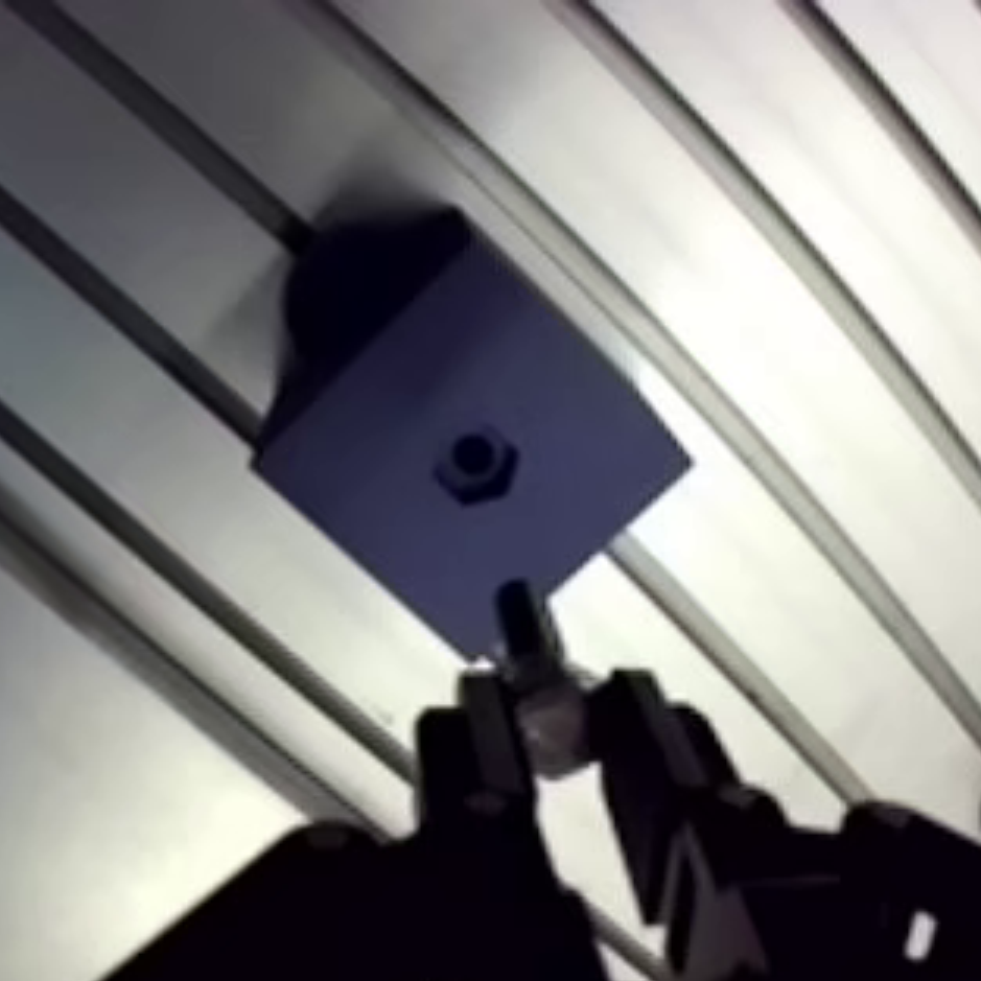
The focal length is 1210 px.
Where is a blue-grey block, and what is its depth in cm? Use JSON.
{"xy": [465, 446], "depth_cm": 28.2}
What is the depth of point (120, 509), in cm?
36.4
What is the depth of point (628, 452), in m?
0.274
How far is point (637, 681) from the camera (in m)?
0.171
